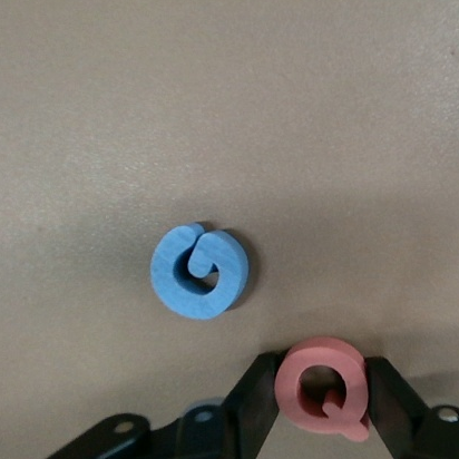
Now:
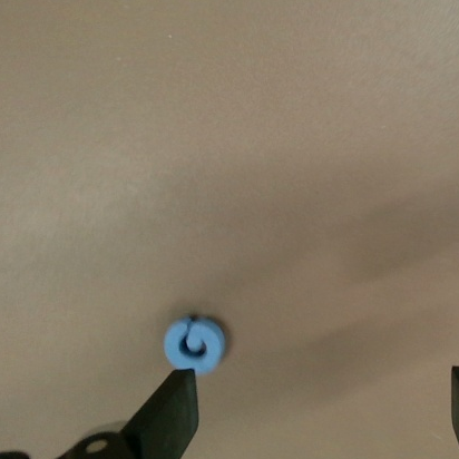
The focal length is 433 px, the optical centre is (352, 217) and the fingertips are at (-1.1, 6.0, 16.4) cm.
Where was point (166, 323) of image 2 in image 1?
[166, 227]
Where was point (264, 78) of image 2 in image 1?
out of view
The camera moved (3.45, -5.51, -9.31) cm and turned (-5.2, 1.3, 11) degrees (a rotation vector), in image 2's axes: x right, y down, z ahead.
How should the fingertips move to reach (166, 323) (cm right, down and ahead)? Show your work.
In image 1: (166, 227)
Lens distortion: small
With the camera's turn undone = (166, 227) rotated by (5.2, -1.3, -11) degrees = (156, 224)
Shift in y = 224 - 323 = -99 px
Pixels from centre = 224 - 217 = 7 px
Depth = (focal length * move down - pixels from centre * move ahead) / shift = (433 * (-5.51) - 7 * (-9.31)) / (-99) = (-2385.83 - (-65.17)) / (-99) = -2320.66 / (-99) = 23.4 cm
Right of the camera = (x - centre x) * depth / focal length = (166 - 352) * 23.4 / 433 = -10.1 cm
Down from the camera = (y - centre y) * depth / focal length = (323 - 217) * 23.4 / 433 = 5.7 cm
From the fingertips = (right, down, depth) - fingertips = (-10.1, 5.7, 23.4) - (-1.1, 6.0, 16.4) = (-9.0, -0.3, 7.0) cm
Is that point where the fingertips would close? no
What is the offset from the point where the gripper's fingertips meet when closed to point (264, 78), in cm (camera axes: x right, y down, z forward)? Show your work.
In image 1: out of view, so can't triangulate
Depth by eye: about 20.9 cm
Right of the camera = (x - centre x) * depth / focal length = (264 - 352) * 20.9 / 433 = -4.2 cm
Down from the camera = (y - centre y) * depth / focal length = (78 - 217) * 20.9 / 433 = -6.7 cm
From the fingertips = (right, down, depth) - fingertips = (-4.2, -6.7, 20.9) - (-1.1, 6.0, 16.4) = (-3.1, -12.7, 4.5) cm
Is that point where the fingertips would close? no
